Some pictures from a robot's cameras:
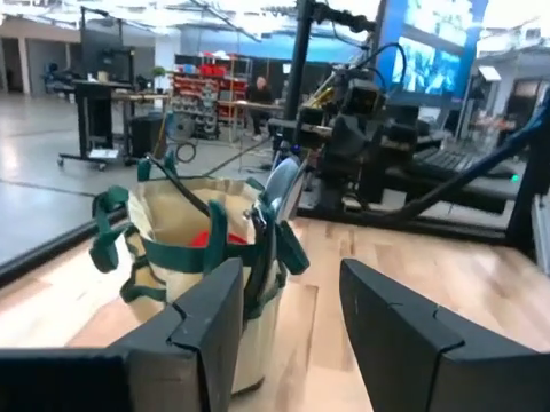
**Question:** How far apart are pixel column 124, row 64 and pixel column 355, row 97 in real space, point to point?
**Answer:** 3910 mm

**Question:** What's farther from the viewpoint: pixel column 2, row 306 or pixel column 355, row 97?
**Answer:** pixel column 355, row 97

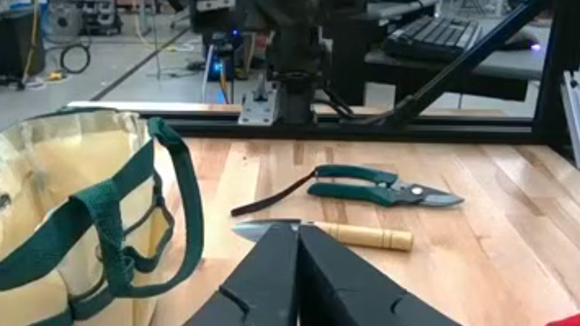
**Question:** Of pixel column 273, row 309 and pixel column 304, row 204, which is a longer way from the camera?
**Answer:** pixel column 304, row 204

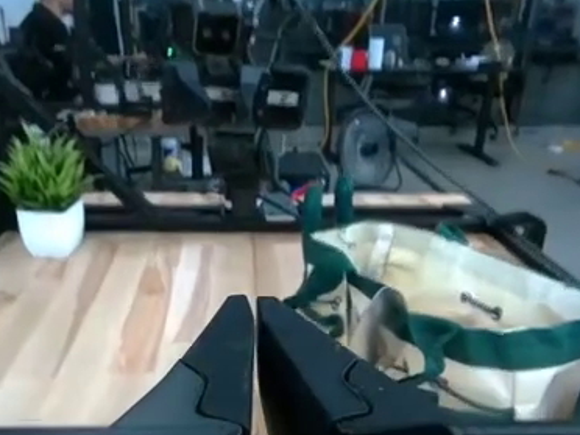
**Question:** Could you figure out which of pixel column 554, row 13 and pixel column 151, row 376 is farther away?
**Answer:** pixel column 554, row 13

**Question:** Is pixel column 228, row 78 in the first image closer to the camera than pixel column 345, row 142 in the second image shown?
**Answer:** no

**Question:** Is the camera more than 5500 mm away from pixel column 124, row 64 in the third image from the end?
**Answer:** no

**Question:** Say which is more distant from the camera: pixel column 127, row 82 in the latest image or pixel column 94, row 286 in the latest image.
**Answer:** pixel column 127, row 82 in the latest image

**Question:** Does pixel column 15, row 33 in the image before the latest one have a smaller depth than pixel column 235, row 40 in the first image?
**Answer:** yes

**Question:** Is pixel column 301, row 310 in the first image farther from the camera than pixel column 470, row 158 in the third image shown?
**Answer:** no

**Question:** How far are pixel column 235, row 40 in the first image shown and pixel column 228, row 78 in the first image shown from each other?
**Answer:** 487 mm

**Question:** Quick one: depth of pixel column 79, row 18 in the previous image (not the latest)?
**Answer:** 4335 mm

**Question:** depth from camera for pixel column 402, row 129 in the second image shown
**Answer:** 788 mm

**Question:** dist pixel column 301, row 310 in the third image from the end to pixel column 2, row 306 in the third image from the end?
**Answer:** 324 mm

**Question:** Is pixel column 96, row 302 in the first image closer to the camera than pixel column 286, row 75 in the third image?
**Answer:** yes

